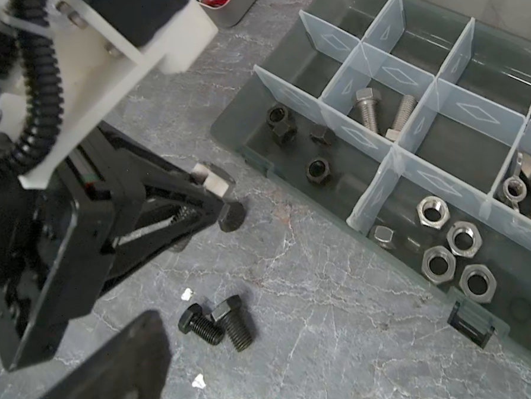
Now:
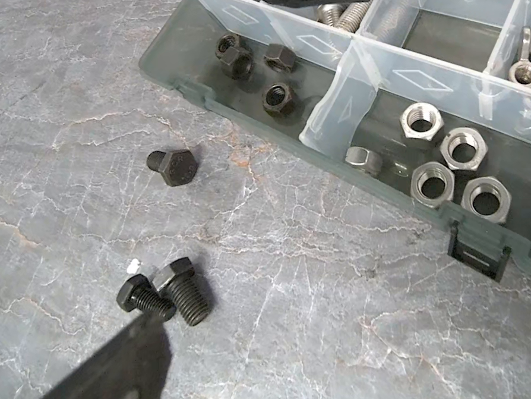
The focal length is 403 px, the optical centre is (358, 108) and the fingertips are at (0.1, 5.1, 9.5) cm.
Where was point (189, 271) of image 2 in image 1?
[238, 306]
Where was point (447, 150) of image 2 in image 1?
[451, 236]
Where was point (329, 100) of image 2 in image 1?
[370, 192]
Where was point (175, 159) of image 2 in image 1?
[231, 210]
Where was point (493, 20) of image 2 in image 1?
[495, 136]
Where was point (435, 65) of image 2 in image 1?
[452, 180]
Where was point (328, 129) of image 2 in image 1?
[364, 212]
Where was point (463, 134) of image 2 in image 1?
[465, 227]
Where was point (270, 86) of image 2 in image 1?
[312, 159]
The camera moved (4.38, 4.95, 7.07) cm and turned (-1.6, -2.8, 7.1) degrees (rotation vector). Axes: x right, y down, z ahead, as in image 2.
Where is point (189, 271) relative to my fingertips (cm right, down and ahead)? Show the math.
Match in image 1: (238, 306)
Lens distortion: small
Without the rotation = (238, 306) rotated by (1.6, 2.8, -7.1) degrees = (284, 302)
Parallax in x = 284 - 189 = 95 px
Pixels from centre = 284 - 358 = -74 px
Depth = (focal length × move right - pixels from centre × move ahead) / parallax = (403 × 4.38 - (-74) × 7.07) / 95 = (1765.14 - (-523.18)) / 95 = 2288.32 / 95 = 24.1 cm
Right of the camera ≈ -10.2 cm
Down from the camera ≈ 9.1 cm
From the fingertips = (right, down, depth) - fingertips = (-10.2, 9.1, 24.1) - (0.1, 5.1, 9.5) = (-10.3, 4.0, 14.6) cm
Is that point where the fingertips would close? no
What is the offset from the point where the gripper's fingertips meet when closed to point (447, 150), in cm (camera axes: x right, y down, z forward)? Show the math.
Match in image 1: (451, 236)
Lens distortion: small, but non-square pixels can throw off triangulation
Depth ≈ 22.7 cm
Right of the camera ≈ 5.0 cm
Down from the camera ≈ 2.2 cm
From the fingertips = (right, down, depth) - fingertips = (5.0, 2.2, 22.7) - (0.1, 5.1, 9.5) = (4.9, -2.9, 13.2) cm
Is that point where the fingertips would close? no
